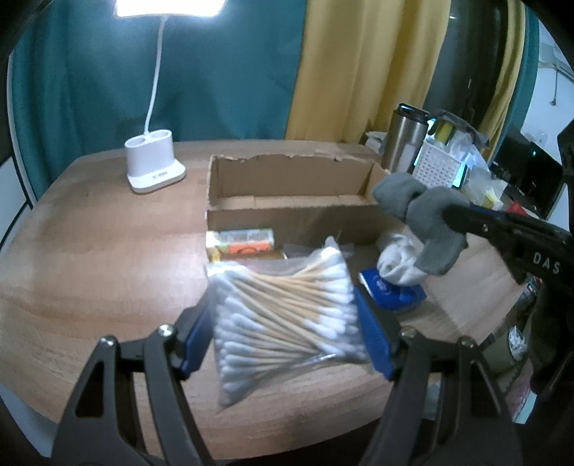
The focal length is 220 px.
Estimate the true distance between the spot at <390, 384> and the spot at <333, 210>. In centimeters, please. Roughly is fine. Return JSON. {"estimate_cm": 19}
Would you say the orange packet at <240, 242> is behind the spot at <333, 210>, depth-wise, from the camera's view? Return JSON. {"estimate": false}
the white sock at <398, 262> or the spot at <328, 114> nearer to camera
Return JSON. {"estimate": "white sock at <398, 262>"}
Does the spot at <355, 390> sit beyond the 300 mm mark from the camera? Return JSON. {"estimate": false}
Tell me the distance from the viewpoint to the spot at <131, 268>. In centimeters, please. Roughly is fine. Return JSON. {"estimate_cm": 20}
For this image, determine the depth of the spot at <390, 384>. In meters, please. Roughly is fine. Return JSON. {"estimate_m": 0.15}
